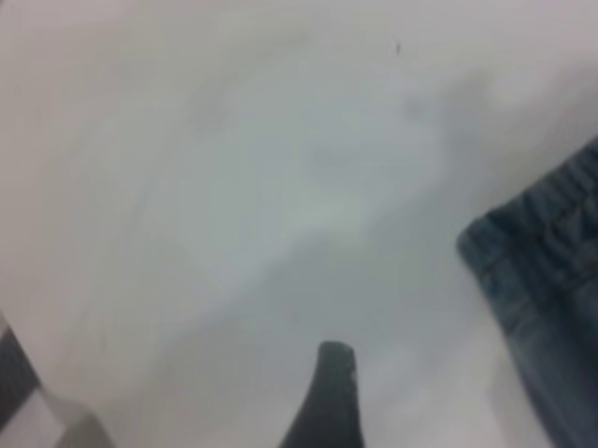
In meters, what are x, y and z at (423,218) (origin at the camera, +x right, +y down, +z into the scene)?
(0.067, -0.005, 0.293)

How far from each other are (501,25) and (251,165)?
0.536 feet

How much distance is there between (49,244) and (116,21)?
0.648 feet

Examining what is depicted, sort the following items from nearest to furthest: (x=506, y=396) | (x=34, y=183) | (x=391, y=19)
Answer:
(x=506, y=396) → (x=391, y=19) → (x=34, y=183)

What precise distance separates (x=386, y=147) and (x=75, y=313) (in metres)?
0.252

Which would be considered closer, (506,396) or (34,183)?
(506,396)

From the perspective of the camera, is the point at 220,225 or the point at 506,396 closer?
the point at 506,396

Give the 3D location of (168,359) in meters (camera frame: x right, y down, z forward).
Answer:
(-0.078, 0.082, 0.356)

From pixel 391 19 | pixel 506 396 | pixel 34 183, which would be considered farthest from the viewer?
pixel 34 183

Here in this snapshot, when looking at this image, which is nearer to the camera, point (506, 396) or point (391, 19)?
point (506, 396)

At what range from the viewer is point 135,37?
46.8 centimetres

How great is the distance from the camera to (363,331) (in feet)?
0.962

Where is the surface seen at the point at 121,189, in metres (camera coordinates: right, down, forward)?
(-0.128, -0.030, 0.423)

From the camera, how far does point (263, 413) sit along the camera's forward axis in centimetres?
31.1

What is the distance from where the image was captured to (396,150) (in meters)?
0.312

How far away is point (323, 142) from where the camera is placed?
34.0 centimetres

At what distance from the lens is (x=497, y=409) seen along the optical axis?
252 mm

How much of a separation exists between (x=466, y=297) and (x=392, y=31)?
16.4 centimetres

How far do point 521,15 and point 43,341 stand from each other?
1.242ft

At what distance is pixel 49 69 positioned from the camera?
1.713 ft

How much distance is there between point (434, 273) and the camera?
28.2 cm

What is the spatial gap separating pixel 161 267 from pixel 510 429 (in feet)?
0.765

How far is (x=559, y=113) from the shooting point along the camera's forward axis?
0.893ft
